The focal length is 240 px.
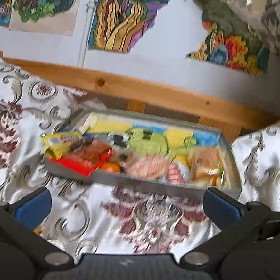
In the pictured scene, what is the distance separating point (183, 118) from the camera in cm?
60.2

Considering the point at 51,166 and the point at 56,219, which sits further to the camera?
the point at 51,166

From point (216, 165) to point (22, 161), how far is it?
329 mm

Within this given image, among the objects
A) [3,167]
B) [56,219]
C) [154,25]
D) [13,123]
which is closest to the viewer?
[56,219]

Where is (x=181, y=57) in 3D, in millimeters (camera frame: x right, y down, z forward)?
(114, -225, 622)

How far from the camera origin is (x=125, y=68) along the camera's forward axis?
0.653 metres

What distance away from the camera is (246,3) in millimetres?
406

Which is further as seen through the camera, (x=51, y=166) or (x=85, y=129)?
(x=85, y=129)

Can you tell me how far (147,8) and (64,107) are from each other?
358 millimetres

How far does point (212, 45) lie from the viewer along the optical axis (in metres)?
0.598

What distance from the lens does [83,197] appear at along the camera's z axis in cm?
36.3

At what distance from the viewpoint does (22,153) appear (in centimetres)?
38.6

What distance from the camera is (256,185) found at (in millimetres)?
403

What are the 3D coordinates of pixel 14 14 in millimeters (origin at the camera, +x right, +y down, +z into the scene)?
(-425, -425, 642)

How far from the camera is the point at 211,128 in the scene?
0.582 meters

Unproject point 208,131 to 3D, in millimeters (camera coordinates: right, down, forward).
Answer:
(172, -22, 585)

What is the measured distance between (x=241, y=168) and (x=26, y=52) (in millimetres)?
710

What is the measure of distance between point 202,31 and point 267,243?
25.13 inches

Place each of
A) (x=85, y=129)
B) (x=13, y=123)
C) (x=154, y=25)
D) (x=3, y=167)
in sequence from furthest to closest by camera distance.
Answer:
(x=154, y=25), (x=85, y=129), (x=13, y=123), (x=3, y=167)

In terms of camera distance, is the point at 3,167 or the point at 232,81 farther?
the point at 232,81

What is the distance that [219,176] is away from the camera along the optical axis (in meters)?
0.367

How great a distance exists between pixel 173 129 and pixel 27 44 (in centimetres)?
53.9

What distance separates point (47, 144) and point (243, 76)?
53.4cm
